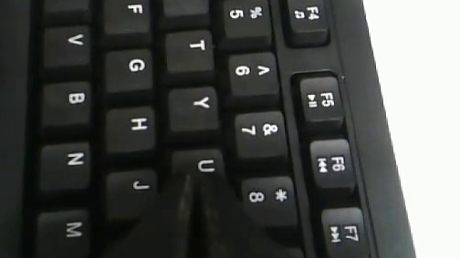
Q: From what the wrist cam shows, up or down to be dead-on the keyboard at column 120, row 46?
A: up
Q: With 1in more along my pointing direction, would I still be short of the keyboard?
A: yes
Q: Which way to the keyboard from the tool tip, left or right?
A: left
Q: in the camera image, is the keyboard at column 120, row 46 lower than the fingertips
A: no
